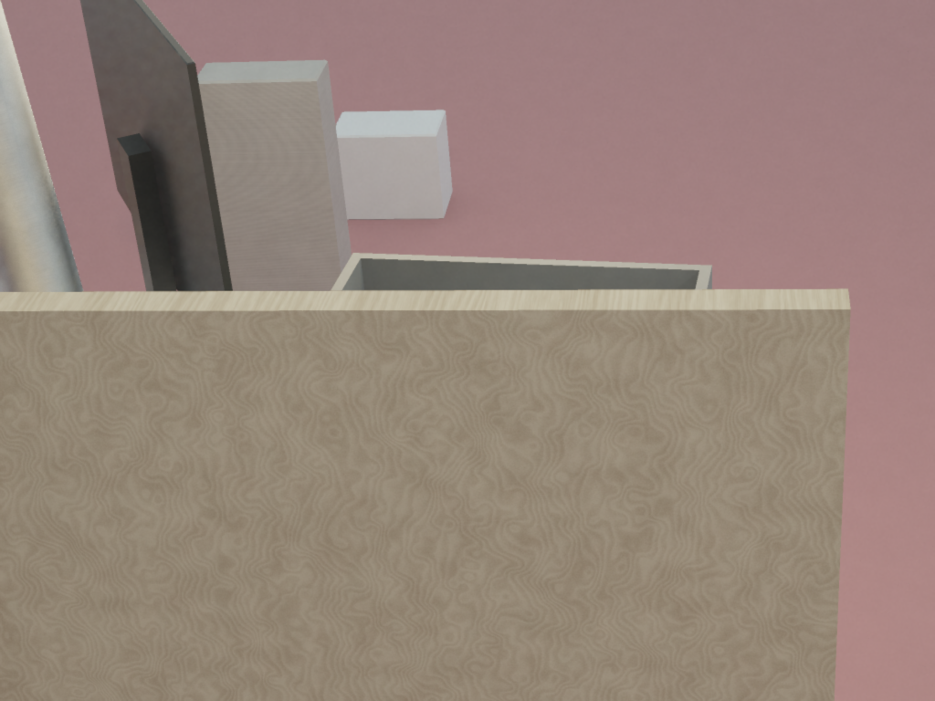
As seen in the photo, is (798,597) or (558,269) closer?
(798,597)

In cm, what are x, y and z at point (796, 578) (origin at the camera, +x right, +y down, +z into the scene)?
(17.0, 11.7, 88.5)

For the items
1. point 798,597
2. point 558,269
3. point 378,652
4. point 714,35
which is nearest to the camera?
point 798,597

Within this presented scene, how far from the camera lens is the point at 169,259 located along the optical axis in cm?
187.4

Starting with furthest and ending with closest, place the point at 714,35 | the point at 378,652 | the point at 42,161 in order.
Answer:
the point at 714,35 → the point at 42,161 → the point at 378,652

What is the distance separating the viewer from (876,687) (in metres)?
2.388

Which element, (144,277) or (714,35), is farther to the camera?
(714,35)

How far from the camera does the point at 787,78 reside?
4.331 m

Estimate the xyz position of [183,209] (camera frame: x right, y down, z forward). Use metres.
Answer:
(-0.284, -0.142, 1.722)

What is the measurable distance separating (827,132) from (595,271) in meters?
2.322

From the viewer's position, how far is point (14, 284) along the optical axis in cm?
156.6

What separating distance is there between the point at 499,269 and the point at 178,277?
0.349 metres

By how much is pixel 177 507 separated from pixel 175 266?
981mm

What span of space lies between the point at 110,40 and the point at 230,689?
42.58 inches

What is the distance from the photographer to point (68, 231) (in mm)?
3874

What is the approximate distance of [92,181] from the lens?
161.71 inches

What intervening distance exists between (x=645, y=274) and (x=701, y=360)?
1023mm

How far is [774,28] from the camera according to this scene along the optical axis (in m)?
4.645

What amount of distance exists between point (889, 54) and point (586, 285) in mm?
2816

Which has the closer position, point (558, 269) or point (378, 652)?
point (378, 652)

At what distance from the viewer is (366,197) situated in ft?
12.386

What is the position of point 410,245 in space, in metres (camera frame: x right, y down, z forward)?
(-0.122, -0.226, 3.684)

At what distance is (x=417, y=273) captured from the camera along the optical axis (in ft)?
6.251
